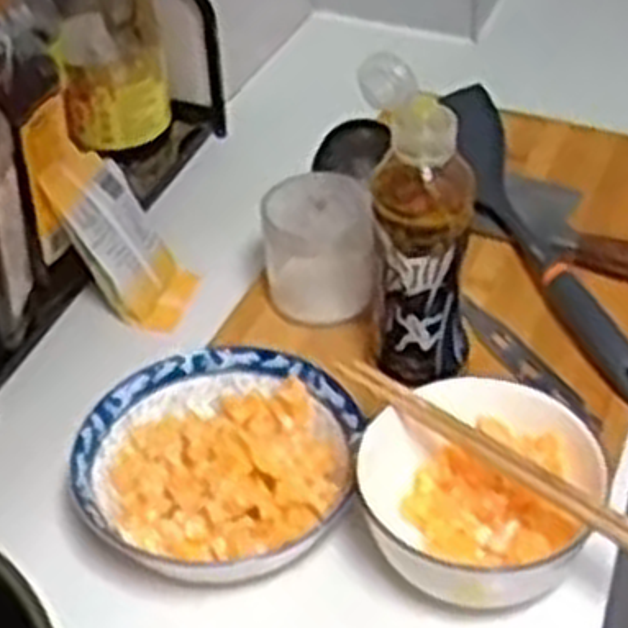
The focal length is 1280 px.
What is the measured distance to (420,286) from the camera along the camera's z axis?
83.9 cm

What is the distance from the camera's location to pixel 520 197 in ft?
3.376

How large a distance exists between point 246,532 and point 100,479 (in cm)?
10.8

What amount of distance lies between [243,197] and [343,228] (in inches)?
19.40

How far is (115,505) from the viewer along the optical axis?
83.4 centimetres

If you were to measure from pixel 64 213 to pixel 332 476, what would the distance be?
0.291 metres

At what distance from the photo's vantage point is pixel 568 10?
142.3 centimetres

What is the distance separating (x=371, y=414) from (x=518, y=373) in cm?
13.3

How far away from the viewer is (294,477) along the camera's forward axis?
81.9cm

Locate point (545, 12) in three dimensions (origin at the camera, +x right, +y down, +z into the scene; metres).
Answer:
(0.268, -0.349, 1.448)

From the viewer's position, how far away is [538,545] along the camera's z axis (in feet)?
2.616

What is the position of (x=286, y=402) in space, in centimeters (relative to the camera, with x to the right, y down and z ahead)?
(-1.8, 5.8, 87.7)

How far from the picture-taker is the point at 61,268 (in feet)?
3.237

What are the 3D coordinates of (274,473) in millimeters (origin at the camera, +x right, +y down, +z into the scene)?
(-23, 97, 819)

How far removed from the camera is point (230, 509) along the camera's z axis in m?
0.813

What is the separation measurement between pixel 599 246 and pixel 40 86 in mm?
435

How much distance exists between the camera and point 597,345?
3.025 ft
